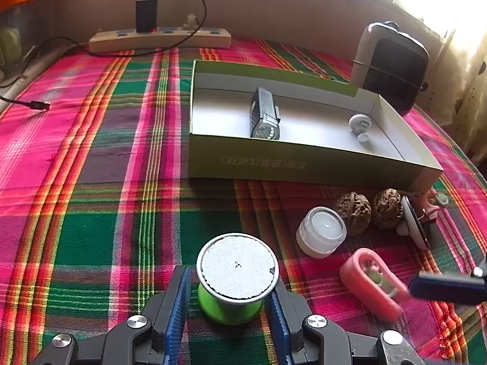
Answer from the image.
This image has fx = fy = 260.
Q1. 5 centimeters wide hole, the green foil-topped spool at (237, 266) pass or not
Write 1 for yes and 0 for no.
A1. 1

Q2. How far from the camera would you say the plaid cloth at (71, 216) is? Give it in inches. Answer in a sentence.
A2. In camera coordinates, the plaid cloth at (71, 216) has a depth of 5.6 inches.

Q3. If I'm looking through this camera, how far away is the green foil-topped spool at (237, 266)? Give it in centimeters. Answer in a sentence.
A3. The green foil-topped spool at (237, 266) is at a depth of 10.2 centimeters.

